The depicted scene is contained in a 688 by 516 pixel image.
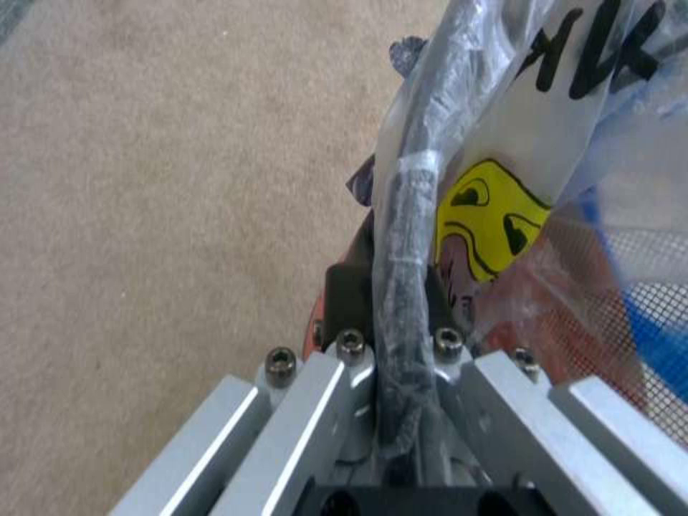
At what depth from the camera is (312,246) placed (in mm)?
435

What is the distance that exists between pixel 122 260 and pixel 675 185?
0.444 meters

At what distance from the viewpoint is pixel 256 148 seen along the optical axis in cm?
44.8

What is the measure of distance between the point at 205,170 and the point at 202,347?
0.160m

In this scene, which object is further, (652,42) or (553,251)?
(553,251)

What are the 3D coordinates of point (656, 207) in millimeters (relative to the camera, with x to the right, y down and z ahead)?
(160, -19, 176)

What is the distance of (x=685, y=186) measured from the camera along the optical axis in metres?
0.164

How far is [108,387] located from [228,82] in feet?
1.007

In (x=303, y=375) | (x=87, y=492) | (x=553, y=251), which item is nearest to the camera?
(x=303, y=375)

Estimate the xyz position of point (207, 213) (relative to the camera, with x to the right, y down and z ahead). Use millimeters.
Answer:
(-158, -39, 408)

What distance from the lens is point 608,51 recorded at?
0.132 metres

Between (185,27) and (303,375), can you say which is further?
(185,27)

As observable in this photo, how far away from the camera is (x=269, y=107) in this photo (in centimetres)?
47.0

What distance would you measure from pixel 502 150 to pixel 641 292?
112mm

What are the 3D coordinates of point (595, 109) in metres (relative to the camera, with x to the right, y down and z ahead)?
(0.104, -0.046, 0.143)

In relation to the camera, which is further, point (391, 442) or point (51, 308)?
point (51, 308)

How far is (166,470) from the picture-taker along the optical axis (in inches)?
2.49

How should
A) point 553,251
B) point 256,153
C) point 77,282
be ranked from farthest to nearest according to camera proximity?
point 256,153 → point 77,282 → point 553,251

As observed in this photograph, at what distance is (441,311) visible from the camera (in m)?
0.101

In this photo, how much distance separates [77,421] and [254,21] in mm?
428

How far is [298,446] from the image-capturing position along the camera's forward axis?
6.6 cm

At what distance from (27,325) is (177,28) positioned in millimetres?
319

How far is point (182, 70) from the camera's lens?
1.472 ft
